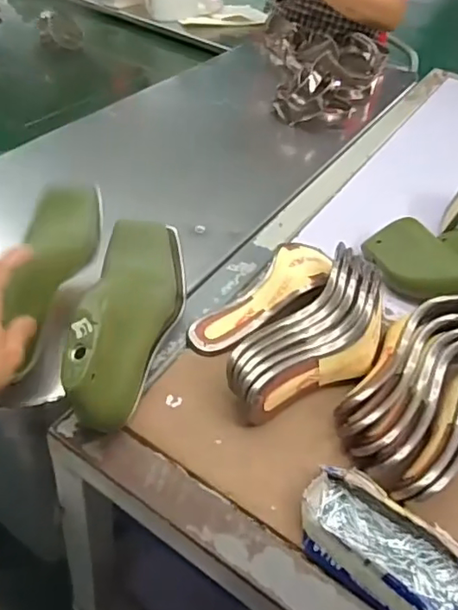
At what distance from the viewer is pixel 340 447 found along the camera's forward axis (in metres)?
0.526

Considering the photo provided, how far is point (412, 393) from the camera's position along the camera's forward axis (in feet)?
1.752

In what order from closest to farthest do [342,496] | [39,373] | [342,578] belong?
[342,578] < [342,496] < [39,373]

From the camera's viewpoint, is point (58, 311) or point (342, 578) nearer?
point (342, 578)

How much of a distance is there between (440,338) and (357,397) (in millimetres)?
106

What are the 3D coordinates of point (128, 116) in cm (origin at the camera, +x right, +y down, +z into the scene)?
(-18.4, -34.3, 98.3)

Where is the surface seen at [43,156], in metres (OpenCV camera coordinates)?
(-0.278, -0.223, 0.815)

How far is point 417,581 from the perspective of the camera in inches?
17.73

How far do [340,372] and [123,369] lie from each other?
0.694ft

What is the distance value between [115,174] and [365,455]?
54.5 centimetres

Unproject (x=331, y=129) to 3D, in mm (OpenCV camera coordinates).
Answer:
(193, -329, 1017)

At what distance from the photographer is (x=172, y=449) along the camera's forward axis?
509mm

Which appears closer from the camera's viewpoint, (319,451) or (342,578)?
(342,578)

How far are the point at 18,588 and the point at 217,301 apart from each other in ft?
2.153

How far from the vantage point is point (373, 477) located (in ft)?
1.602

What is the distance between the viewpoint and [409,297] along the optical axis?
67.4 centimetres

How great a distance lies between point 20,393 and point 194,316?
0.191 meters

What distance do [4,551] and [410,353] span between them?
0.766m

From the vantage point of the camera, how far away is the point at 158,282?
58.1cm

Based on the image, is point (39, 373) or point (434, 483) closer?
point (434, 483)

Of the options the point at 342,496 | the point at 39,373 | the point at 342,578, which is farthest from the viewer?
the point at 39,373

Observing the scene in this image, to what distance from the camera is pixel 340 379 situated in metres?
0.563

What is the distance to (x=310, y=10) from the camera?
4.494 ft
